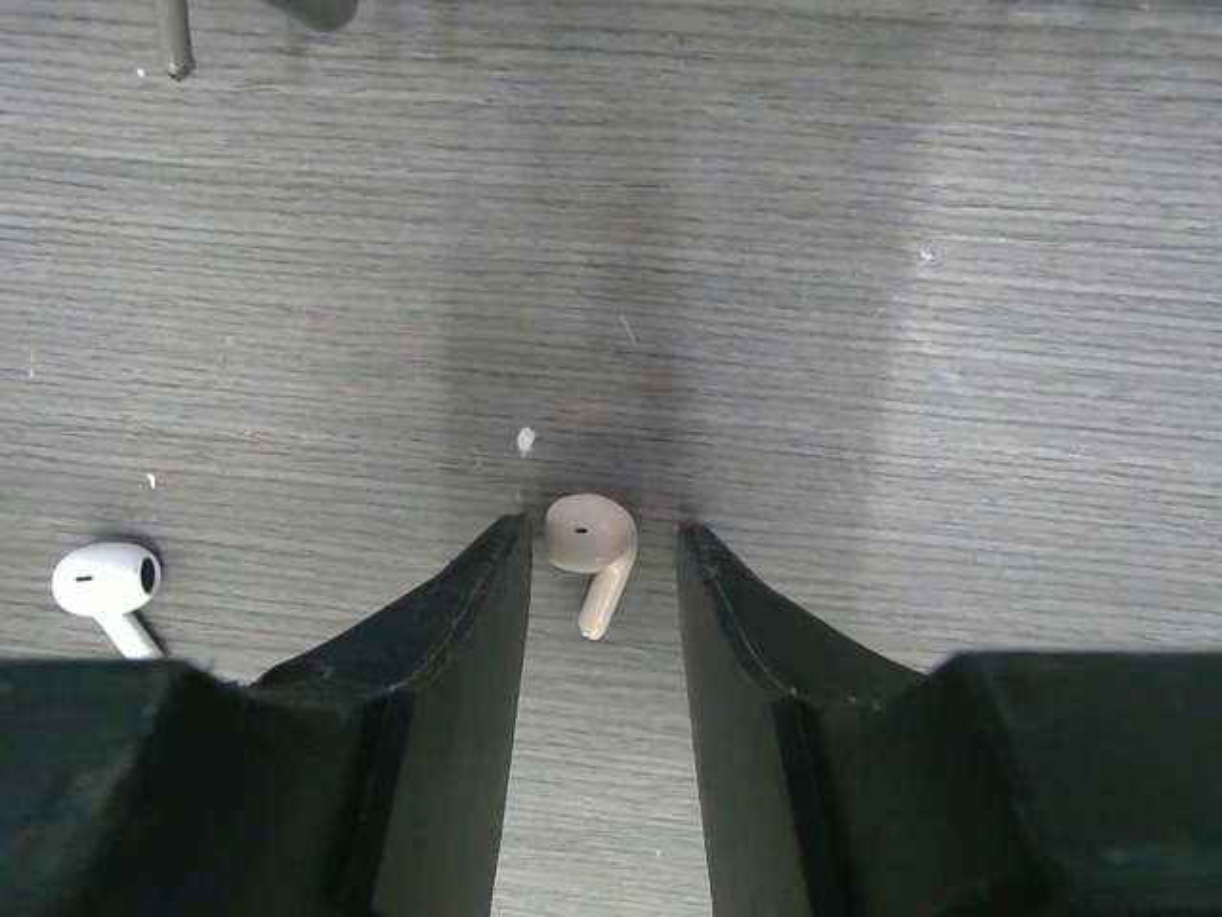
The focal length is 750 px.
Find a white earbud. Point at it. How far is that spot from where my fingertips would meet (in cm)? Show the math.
Where the fingertips would meet: at (599, 547), depth ~ 14.9 cm
White earbud: at (592, 530), depth ~ 14.6 cm
Ahead = object depth - fingertip depth = 14.6 - 14.9 = -0.3 cm
Right of the fingertips ~ -0.1 cm
Down from the fingertips ~ -0.4 cm
Distance = sqrt(ahead**2 + right**2 + down**2) = sqrt((-0.3)**2 + (-0.1)**2 + (-0.4)**2) = 0.5 cm
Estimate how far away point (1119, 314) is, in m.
0.134
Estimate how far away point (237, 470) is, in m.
0.152
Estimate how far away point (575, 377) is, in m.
0.143
